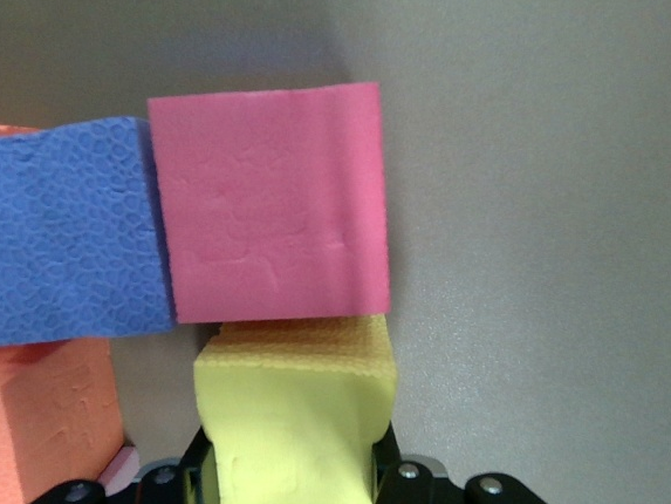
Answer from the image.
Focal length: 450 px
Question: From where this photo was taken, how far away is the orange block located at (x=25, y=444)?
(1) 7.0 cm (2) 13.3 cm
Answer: 2

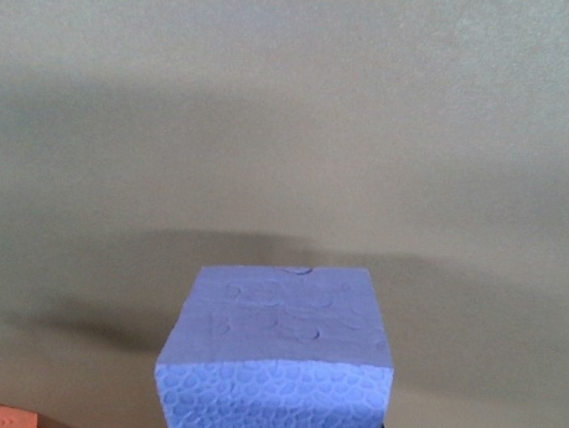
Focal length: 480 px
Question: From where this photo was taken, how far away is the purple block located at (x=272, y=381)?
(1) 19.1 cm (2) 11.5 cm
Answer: 2

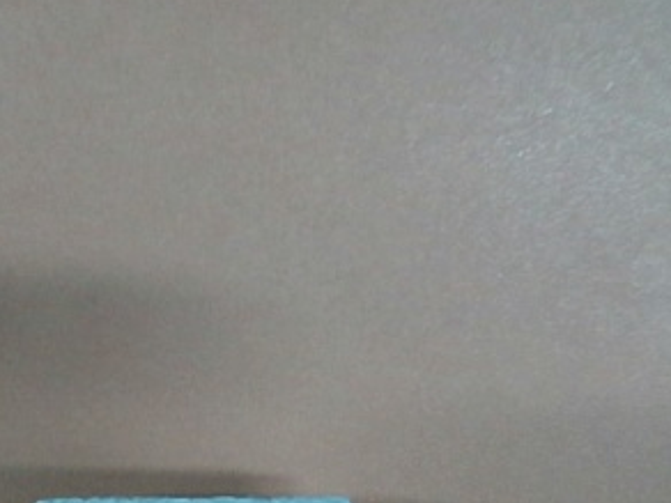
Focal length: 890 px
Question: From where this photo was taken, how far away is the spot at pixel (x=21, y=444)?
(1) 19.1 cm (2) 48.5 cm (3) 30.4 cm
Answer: 1

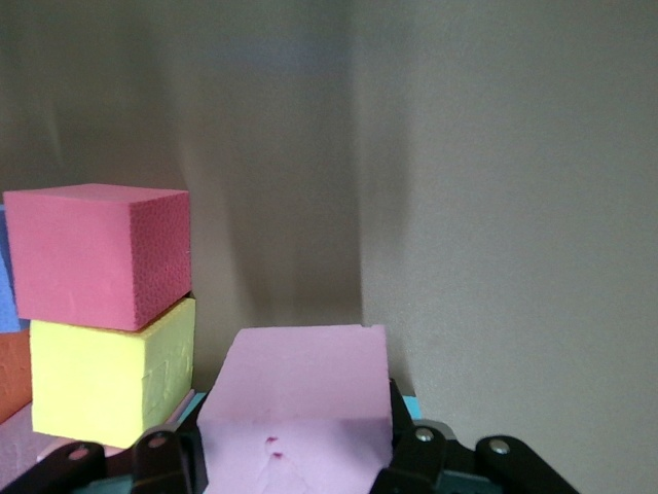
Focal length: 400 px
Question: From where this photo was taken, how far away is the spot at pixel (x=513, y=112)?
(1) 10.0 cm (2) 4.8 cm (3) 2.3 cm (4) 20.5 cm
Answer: 4

